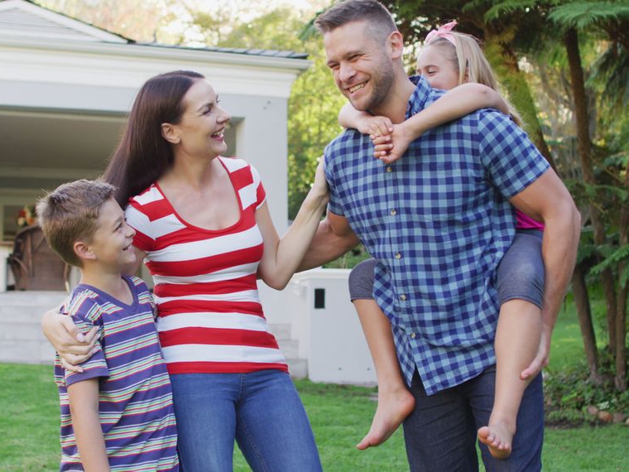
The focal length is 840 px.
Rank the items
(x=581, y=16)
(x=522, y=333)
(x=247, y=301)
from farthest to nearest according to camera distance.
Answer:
(x=581, y=16) > (x=247, y=301) > (x=522, y=333)

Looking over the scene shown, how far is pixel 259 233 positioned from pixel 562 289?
2.96 feet

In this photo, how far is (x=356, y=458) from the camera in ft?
18.1

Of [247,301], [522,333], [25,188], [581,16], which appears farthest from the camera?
[25,188]

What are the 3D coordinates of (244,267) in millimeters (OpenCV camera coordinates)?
(-209, 93, 2509)

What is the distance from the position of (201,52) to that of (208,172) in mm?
7956

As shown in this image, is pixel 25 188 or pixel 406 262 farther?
pixel 25 188

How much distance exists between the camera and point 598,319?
27.9 ft

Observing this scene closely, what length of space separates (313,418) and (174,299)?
14.4ft

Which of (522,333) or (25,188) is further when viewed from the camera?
(25,188)

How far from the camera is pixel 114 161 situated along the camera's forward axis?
2.58 m

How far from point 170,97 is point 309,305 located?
6748 millimetres

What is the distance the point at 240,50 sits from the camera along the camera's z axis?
10.4m

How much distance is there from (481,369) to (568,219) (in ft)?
1.47

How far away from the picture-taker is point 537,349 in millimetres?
2160

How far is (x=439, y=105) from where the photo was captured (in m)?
2.21

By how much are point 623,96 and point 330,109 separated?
1829 cm

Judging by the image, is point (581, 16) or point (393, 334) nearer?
point (393, 334)

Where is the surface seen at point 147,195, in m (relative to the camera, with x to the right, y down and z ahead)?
(-0.50, -0.12, 2.49)

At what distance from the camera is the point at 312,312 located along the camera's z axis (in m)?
9.13

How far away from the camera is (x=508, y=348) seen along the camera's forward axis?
212 cm

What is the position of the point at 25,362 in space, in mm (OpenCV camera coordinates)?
(-3165, 1381, 9120)

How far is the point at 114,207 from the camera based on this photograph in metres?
2.34
